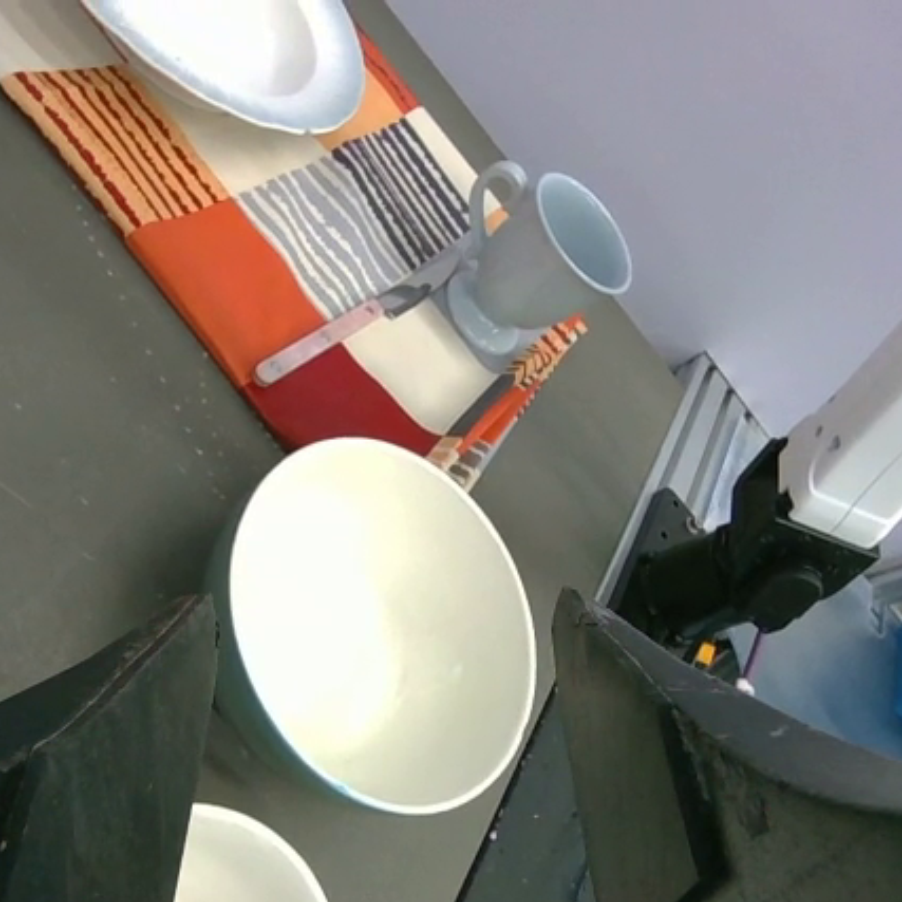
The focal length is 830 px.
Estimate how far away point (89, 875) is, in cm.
8.9
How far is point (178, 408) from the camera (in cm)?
39.5
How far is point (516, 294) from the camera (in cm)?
52.2
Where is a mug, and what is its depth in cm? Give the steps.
Pixel: (531, 273)
Opposite edges: (448, 299), (601, 200)
Size in pixels = sqrt((601 - 448)**2 + (299 - 200)**2) = 182 px
Physical size ~ 11.6 cm
Depth = focal length * physical size / size in pixels = 830 * 11.6 / 182 = 52.9 cm
